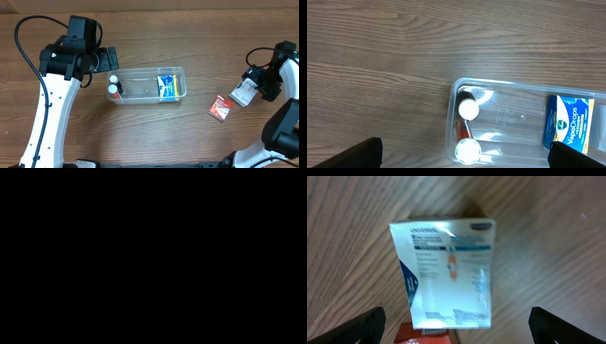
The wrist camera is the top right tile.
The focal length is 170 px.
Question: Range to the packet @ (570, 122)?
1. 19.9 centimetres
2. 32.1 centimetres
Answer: 2

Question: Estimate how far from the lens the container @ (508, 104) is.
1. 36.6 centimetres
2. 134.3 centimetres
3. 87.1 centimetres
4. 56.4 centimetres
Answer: 1

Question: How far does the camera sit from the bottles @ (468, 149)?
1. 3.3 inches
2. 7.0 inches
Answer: 2

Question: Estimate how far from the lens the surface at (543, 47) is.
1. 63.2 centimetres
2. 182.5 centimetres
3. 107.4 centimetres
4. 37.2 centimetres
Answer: 4

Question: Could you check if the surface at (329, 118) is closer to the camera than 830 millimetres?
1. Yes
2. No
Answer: 1

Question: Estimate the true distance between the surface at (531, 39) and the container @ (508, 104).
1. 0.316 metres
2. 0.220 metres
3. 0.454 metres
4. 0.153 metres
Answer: 4

